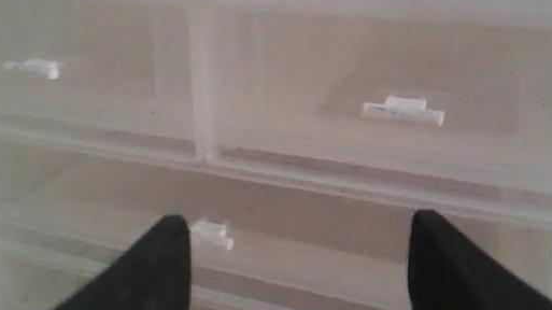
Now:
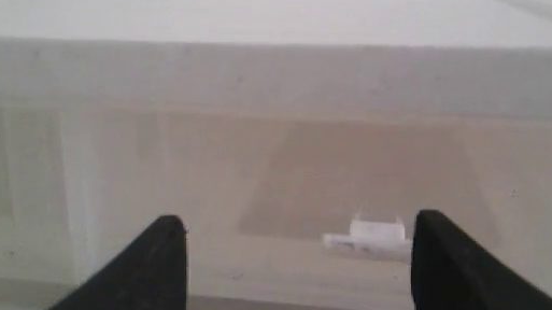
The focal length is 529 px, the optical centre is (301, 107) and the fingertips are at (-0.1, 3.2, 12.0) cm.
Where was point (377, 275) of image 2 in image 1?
[405, 140]
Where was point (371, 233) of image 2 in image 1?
[400, 103]
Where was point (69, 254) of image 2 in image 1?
[192, 117]
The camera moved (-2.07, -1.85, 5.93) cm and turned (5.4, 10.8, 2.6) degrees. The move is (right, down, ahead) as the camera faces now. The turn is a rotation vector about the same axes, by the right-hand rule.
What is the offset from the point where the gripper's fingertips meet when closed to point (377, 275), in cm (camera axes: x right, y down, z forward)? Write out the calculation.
Match in image 1: (405, 140)
Lens distortion: small
With the camera's turn undone = (405, 140) rotated by (-5.4, -10.8, -2.6) degrees = (307, 187)
Disparity in y = 187 - 275 = -88 px
Pixels from centre = 187 - 107 = 80 px
Depth = (focal length * move down - pixels from centre * move ahead) / disparity = (529 * (-1.85) - 80 * 5.93) / (-88) = (-978.65 - 474.4) / (-88) = -1453.05 / (-88) = 16.5 cm
Right of the camera = (x - centre x) * depth / focal length = (377 - 301) * 16.5 / 529 = 2.4 cm
Down from the camera = (y - centre y) * depth / focal length = (275 - 107) * 16.5 / 529 = 5.2 cm
From the fingertips = (right, down, depth) - fingertips = (2.4, 5.2, 16.5) - (-0.1, 3.2, 12.0) = (2.5, 2.0, 4.5) cm
If I closed now, would that point be between the fingertips? no
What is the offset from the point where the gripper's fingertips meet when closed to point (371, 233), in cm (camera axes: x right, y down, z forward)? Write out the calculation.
Match in image 1: (400, 103)
Lens distortion: small
With the camera's turn undone = (400, 103) rotated by (-5.4, -10.8, -2.6) degrees = (300, 151)
Disparity in y = 151 - 233 = -82 px
Pixels from centre = 151 - 107 = 44 px
Depth = (focal length * move down - pixels from centre * move ahead) / disparity = (529 * (-1.85) - 44 * 5.93) / (-82) = (-978.65 - 260.92) / (-82) = -1239.57 / (-82) = 15.1 cm
Right of the camera = (x - centre x) * depth / focal length = (371 - 301) * 15.1 / 529 = 2.0 cm
Down from the camera = (y - centre y) * depth / focal length = (233 - 107) * 15.1 / 529 = 3.6 cm
From the fingertips = (right, down, depth) - fingertips = (2.0, 3.6, 15.1) - (-0.1, 3.2, 12.0) = (2.1, 0.4, 3.1) cm
If I closed now, would that point be between the fingertips? no
